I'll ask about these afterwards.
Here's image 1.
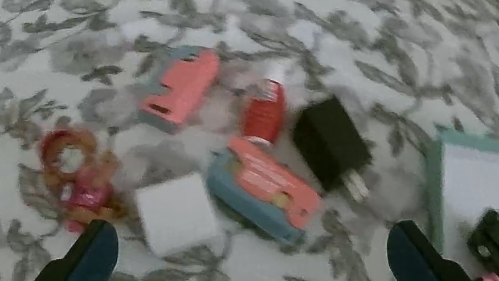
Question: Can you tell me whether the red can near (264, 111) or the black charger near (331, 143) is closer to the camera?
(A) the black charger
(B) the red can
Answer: (A) the black charger

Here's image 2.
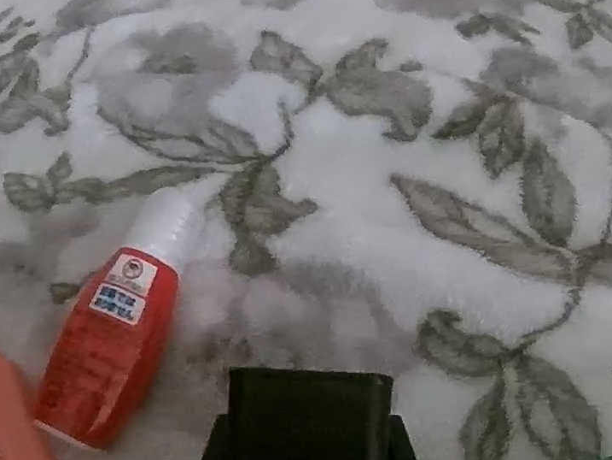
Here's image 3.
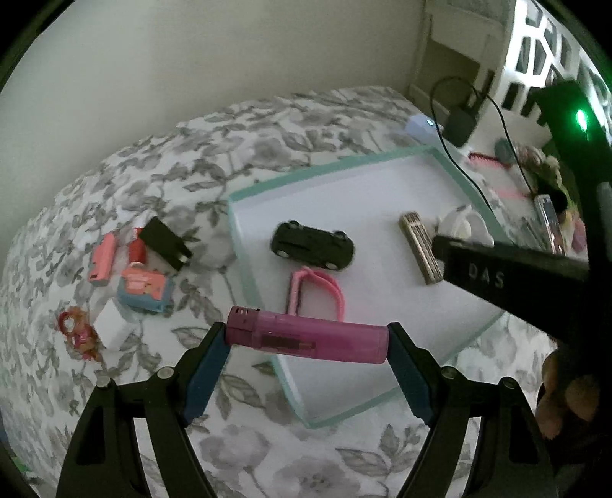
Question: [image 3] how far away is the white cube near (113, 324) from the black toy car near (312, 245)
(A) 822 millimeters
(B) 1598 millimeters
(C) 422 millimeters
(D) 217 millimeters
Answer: (D) 217 millimeters

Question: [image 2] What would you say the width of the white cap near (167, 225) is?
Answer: 18 millimeters

